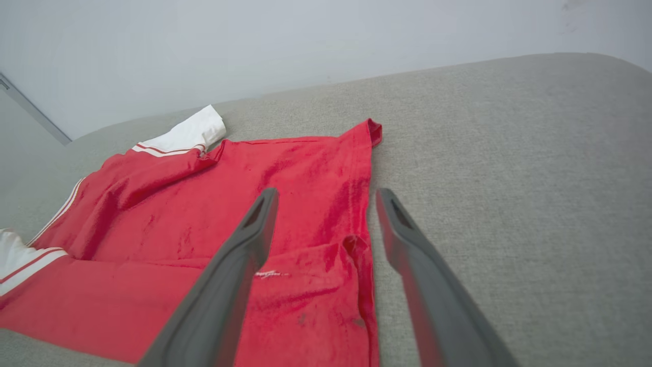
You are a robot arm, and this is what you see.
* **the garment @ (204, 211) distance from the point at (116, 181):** 6.2 in
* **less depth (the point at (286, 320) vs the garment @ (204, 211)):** the point at (286, 320)
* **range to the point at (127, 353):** 6.7 in
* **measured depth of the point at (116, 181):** 12.1 in
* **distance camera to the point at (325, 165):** 9.2 in
